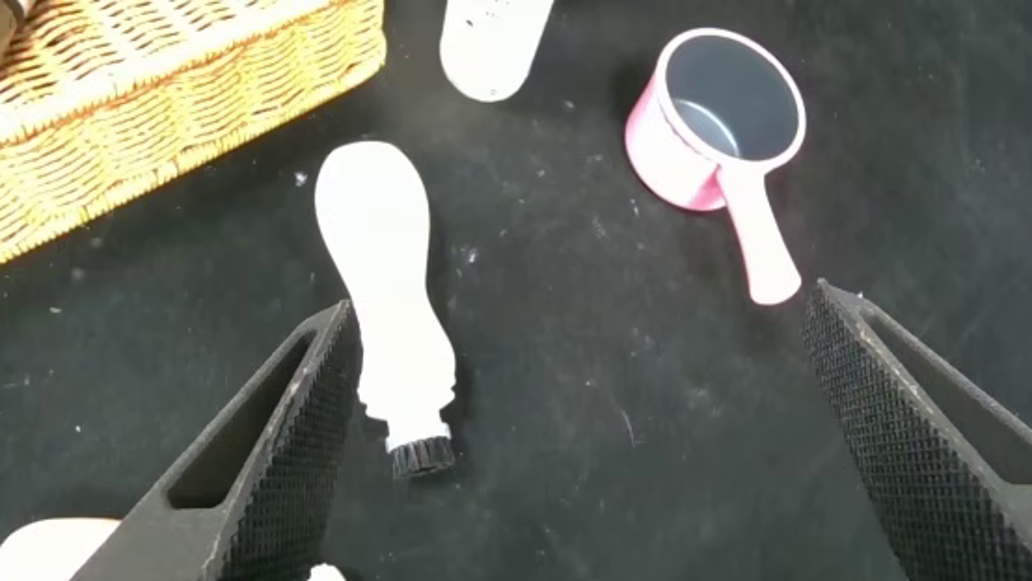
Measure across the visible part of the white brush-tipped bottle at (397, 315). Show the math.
Real size ~ 14.5 cm
Edges: (357, 145), (433, 469)
Size in the image = sqrt((433 - 357)**2 + (469 - 145)**2) = 333 px
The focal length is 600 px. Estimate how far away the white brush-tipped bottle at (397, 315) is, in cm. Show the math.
Depth = focal length * real size / size in the image = 600 * 14.5 / 333 = 26.1 cm
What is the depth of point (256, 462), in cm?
7.8
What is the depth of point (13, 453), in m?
0.227
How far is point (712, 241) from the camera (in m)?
0.346
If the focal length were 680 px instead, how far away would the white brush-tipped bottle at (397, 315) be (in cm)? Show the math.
Depth = focal length * real size / size in the image = 680 * 14.5 / 333 = 29.6 cm
